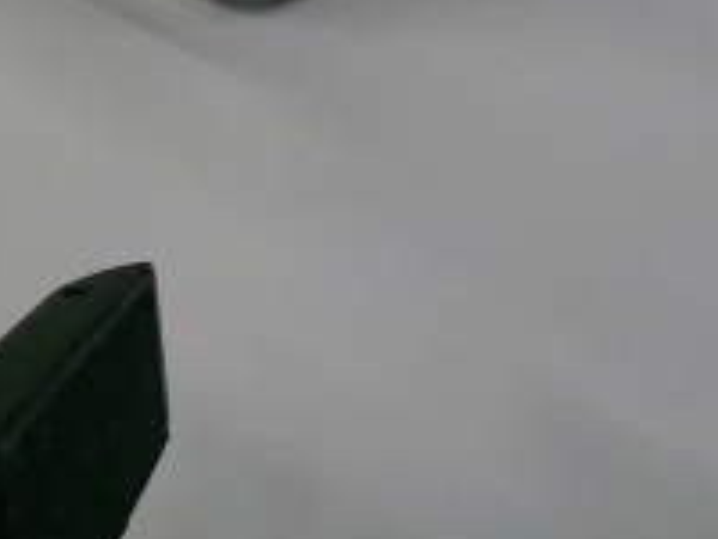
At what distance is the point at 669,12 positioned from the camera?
0.305 meters

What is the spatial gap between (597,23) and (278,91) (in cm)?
13.2

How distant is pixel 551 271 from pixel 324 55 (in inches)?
4.60

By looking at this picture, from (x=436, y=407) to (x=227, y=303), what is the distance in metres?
0.055

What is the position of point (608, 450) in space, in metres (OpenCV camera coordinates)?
(0.052, 0.037, 0.160)

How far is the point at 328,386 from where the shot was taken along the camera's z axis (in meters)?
0.169

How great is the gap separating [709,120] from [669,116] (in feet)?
0.044

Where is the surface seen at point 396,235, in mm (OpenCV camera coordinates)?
(10, -9, 204)

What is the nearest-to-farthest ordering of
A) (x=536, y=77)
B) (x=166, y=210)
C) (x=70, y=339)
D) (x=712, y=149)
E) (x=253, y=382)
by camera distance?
1. (x=70, y=339)
2. (x=253, y=382)
3. (x=166, y=210)
4. (x=712, y=149)
5. (x=536, y=77)

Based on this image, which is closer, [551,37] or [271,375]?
[271,375]

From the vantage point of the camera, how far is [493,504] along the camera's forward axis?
0.492 feet

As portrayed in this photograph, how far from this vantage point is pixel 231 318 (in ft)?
0.594

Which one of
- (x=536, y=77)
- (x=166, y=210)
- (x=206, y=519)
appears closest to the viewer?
(x=206, y=519)

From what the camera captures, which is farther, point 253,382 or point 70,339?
point 253,382

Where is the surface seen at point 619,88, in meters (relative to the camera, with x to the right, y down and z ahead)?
(0.089, -0.062, 0.262)

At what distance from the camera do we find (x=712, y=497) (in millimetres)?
153

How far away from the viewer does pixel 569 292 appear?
0.192m

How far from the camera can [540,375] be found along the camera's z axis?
173 millimetres

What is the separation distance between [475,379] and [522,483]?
2.6cm

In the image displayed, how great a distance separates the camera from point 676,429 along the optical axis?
164 mm

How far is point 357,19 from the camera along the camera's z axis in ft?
0.930

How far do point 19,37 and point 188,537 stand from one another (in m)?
0.190

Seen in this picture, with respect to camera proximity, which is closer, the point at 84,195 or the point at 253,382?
the point at 253,382
